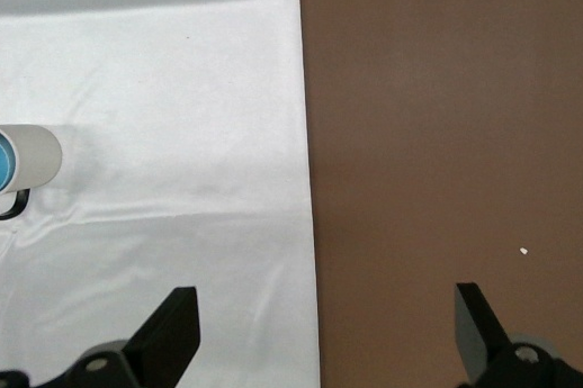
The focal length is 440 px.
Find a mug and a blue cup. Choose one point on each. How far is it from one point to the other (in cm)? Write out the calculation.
Mug: pixel (28, 152), depth: about 54.7 cm
Blue cup: pixel (2, 147), depth: about 51.4 cm
Offset in the image plane: about 0.9 cm
Depth offset = 54.7 - 51.4 = 3.3 cm
Total distance = sqrt(offset in the image plane^2 + depth offset^2) = sqrt(0.9^2 + 3.3^2) = 3.4 cm
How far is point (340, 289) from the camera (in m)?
0.621
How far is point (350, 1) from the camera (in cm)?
60.3
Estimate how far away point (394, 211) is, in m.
0.615
